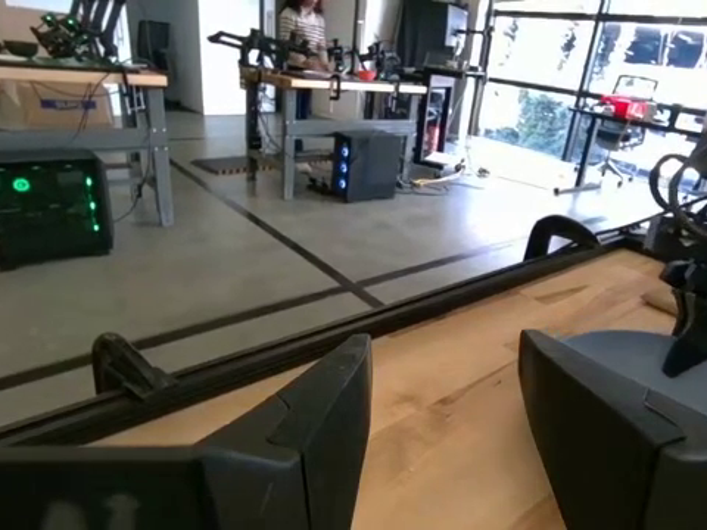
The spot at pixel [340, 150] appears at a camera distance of 10.6 ft.
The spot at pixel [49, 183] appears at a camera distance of 7.4 ft.
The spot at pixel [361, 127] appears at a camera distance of 11.0 ft.
